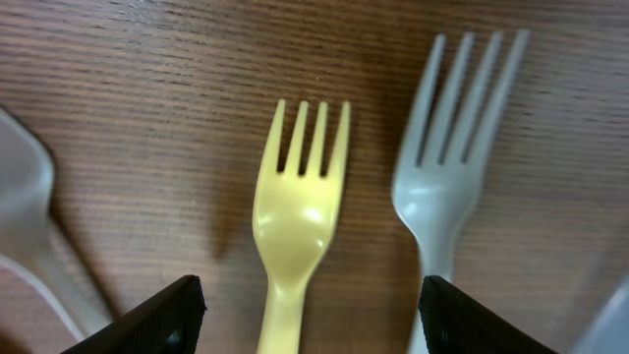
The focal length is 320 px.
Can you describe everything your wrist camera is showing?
I see a dark, glossy wooden surface with a yellow fork in the middle and a white fork to its right. A pale, spoon-like utensil is partly visible on the left, and part of another pale object shows at the right edge. Two dark gripper fingertips are at the bottom of the view.
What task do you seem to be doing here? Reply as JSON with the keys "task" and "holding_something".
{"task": "probably picking up or sorting cutlery from a table", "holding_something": false}
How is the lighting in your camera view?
The light is fairly dim, with bright streaks reflecting off the shiny tabletop.
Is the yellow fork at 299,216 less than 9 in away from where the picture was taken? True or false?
True.
